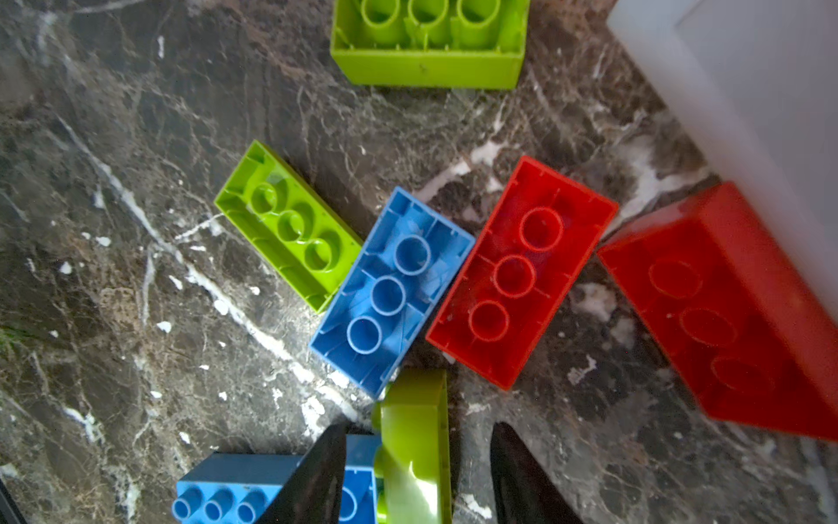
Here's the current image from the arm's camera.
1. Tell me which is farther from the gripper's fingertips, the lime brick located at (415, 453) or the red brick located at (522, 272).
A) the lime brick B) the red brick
B)
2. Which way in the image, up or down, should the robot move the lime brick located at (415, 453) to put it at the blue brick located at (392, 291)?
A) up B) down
A)
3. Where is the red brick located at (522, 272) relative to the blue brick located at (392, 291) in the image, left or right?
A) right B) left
A)
